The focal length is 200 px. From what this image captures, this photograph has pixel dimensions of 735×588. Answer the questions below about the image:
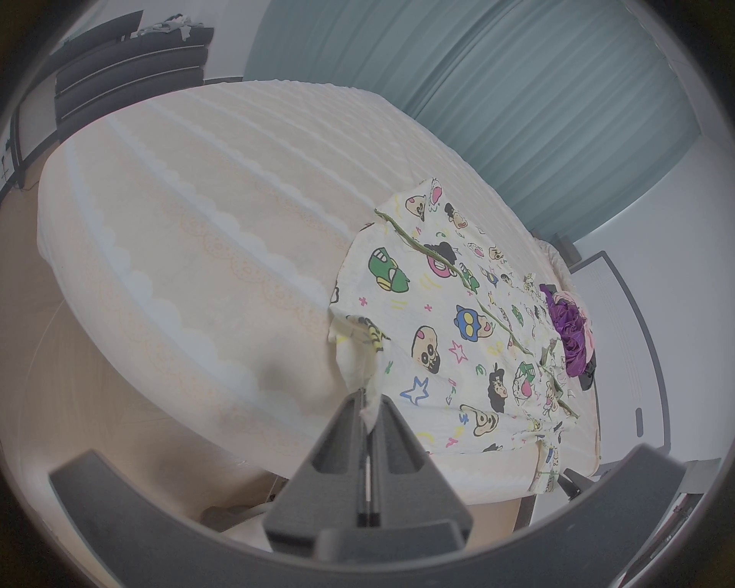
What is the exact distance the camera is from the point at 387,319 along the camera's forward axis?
0.156 metres

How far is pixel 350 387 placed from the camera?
0.379 ft

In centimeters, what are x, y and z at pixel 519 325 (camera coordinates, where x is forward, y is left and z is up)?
(29.8, -27.2, -5.6)

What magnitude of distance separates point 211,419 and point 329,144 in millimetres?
361

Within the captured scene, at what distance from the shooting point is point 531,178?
1.082 meters

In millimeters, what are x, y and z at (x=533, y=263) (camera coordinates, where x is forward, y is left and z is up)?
(683, -707, 129)

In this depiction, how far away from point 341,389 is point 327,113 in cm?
51.8

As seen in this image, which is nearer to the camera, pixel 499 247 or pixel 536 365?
pixel 536 365

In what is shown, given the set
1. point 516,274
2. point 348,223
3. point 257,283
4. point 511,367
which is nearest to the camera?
point 257,283

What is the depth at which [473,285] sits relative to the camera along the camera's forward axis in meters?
0.256

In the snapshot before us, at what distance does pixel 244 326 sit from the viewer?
4.26 inches

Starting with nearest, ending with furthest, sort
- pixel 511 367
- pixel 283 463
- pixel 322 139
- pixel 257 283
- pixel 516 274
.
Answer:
pixel 283 463, pixel 257 283, pixel 511 367, pixel 322 139, pixel 516 274

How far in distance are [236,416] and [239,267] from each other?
0.095 metres

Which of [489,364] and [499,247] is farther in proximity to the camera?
[499,247]

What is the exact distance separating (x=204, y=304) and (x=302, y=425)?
94mm

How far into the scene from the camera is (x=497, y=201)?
2.829 ft

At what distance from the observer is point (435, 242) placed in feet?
0.824

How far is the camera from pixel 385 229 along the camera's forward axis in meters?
0.206

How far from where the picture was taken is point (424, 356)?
157 mm

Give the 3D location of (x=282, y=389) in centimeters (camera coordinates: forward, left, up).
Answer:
(10.4, 4.9, -5.6)

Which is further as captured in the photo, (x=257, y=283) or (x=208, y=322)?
(x=257, y=283)

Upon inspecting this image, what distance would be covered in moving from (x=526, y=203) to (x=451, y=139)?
2.541ft

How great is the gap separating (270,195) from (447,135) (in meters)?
1.553
